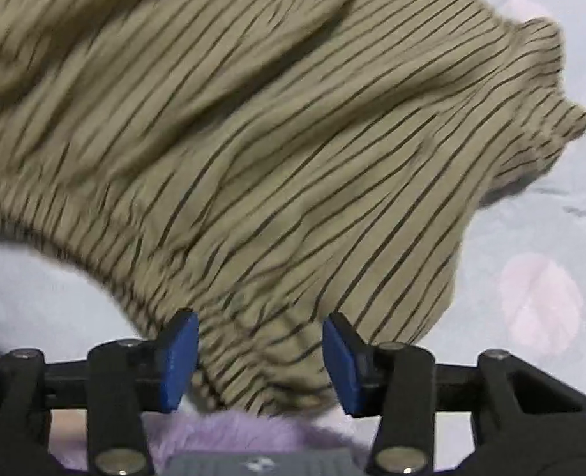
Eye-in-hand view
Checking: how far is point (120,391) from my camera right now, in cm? It's about 7.6 centimetres away.
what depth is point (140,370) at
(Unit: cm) It's about 8.9 centimetres away.
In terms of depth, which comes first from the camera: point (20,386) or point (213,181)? Point (20,386) is nearer.
